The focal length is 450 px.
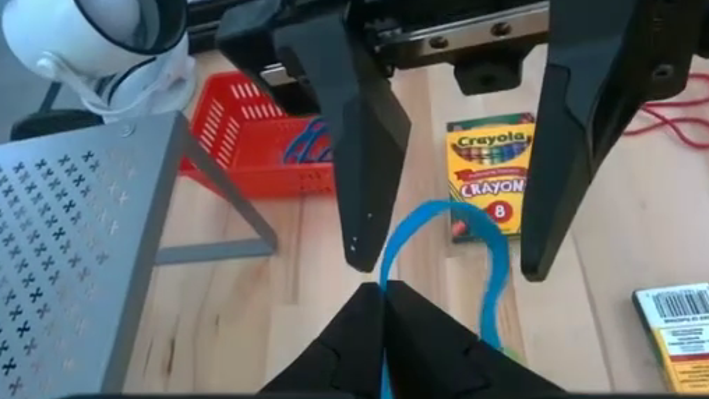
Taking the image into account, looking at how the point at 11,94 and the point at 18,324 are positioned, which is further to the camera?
the point at 11,94

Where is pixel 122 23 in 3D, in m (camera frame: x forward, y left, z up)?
(0.388, 0.199, 0.151)

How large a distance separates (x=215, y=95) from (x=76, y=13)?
0.122m

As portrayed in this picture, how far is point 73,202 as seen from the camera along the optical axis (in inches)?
8.88

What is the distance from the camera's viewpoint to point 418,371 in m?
0.072

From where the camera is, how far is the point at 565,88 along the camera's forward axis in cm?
10.9

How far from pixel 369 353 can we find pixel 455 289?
0.257m

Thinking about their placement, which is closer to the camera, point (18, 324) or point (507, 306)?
point (18, 324)

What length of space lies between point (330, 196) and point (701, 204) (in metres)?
0.264

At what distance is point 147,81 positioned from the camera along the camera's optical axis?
47.2 cm

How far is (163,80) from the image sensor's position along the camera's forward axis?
1.565 feet

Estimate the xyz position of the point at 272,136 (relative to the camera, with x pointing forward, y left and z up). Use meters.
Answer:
(0.433, 0.078, 0.060)

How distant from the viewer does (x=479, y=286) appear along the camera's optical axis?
1.017 ft

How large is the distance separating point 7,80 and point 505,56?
9.619ft

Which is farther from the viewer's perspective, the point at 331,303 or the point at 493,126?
the point at 493,126

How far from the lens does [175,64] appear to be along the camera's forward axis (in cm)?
47.3

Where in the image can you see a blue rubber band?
[462,269]

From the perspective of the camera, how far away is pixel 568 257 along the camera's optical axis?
1.004 ft
